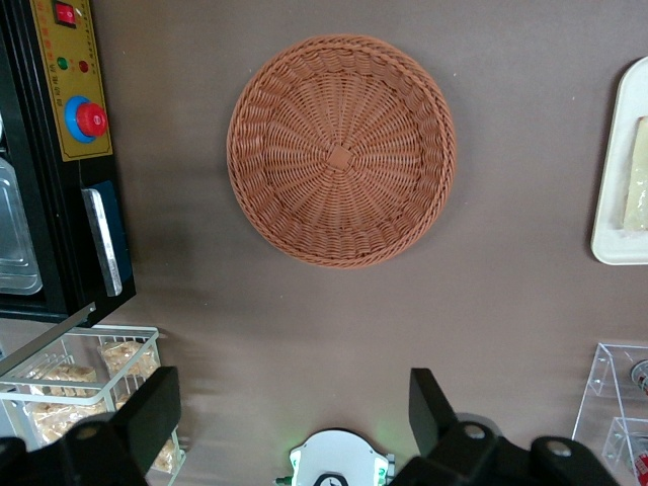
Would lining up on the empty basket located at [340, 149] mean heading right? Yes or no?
yes
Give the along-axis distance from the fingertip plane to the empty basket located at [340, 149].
Roughly 39.5 centimeters ahead of the tips.
